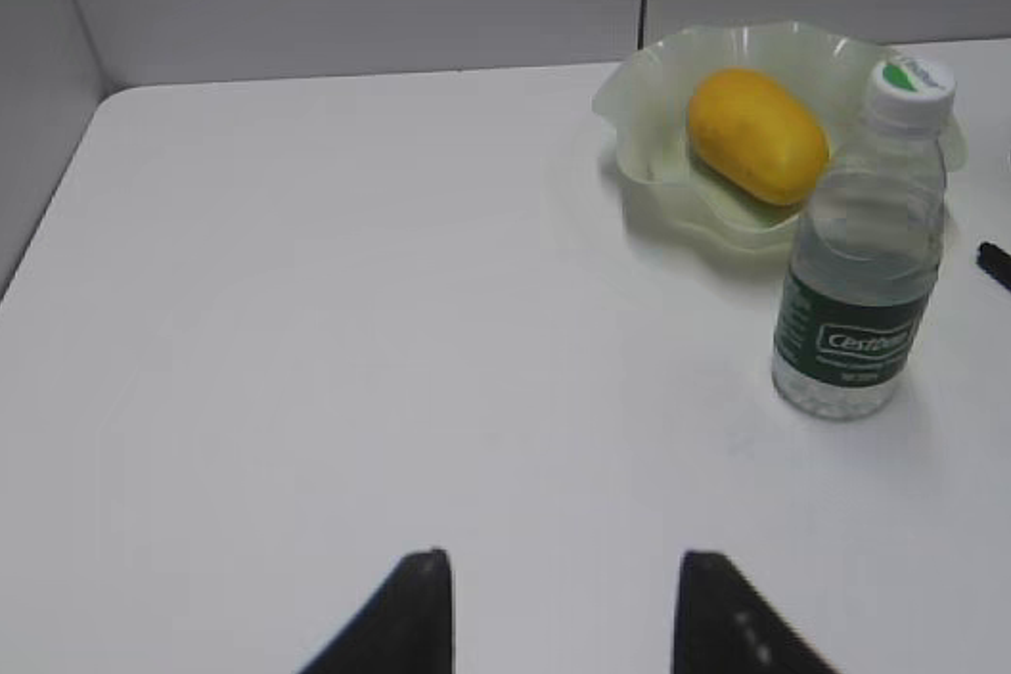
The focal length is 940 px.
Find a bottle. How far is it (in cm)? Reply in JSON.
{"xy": [866, 259], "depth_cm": 38.8}
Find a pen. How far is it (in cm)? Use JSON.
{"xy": [996, 263], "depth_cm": 52.5}
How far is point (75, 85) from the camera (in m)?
0.636
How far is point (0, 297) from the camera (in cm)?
53.0
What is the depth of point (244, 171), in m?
0.613
